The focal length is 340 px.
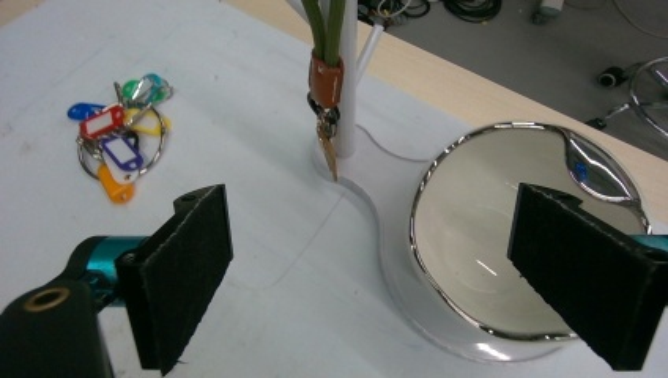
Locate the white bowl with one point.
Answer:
(506, 260)

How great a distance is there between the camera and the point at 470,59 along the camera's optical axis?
1.18m

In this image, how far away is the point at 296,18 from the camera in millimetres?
405

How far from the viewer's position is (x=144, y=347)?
0.214 ft

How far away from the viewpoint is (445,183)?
23.9 cm

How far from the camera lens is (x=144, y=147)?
332 millimetres

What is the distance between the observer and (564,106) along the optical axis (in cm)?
108.6

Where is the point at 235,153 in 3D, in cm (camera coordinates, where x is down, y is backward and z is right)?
(-3.3, -32.5, -9.3)

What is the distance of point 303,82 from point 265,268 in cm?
19.3

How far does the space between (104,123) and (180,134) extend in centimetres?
6.9

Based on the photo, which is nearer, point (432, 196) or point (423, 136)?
point (432, 196)

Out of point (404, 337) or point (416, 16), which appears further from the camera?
point (416, 16)

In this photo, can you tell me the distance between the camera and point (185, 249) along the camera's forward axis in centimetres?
7.5

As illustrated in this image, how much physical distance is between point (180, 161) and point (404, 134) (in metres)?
0.21

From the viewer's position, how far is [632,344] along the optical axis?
0.07 m

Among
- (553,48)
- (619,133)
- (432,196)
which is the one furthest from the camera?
(553,48)

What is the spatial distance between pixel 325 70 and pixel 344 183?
12.9 centimetres

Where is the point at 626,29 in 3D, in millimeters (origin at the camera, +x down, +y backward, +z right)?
(-560, -1196, 1028)
